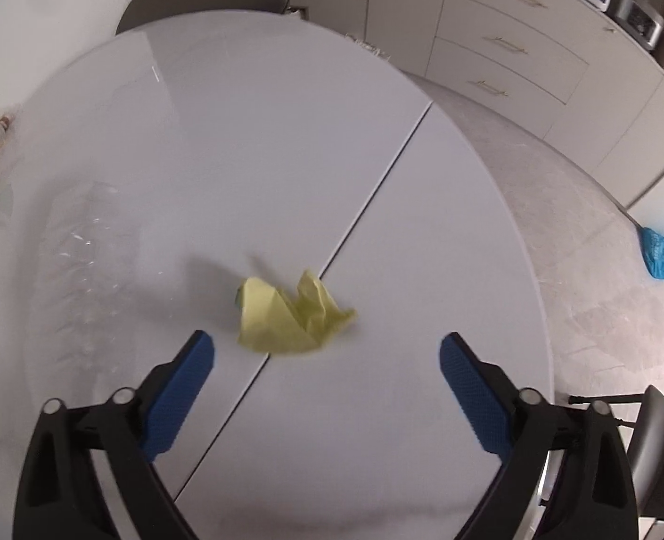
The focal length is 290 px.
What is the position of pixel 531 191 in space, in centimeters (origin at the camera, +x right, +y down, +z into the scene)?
(96.3, -36.8, 112.4)

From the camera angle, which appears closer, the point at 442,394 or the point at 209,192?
the point at 442,394

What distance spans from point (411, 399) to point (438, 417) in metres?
0.018

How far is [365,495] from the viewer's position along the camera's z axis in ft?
0.354

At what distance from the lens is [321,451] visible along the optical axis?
0.383ft

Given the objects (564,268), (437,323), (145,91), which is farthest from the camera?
(564,268)

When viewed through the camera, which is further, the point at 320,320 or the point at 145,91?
the point at 145,91

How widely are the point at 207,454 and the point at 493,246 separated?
0.644 ft

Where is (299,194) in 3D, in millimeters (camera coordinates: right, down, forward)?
(-19, -45, 168)

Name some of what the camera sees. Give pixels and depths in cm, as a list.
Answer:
- table [237,141]: 18.5 cm
- yellow paper [291,316]: 12.3 cm

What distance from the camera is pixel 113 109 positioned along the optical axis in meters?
0.213

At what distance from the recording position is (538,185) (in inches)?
44.95

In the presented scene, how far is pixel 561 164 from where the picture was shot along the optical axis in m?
1.221

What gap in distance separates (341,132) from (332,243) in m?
0.089

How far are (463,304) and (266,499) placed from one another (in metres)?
0.142

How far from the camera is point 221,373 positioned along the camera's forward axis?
0.423 ft

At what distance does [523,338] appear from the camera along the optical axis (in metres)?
0.137

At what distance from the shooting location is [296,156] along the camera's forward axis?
0.590 ft
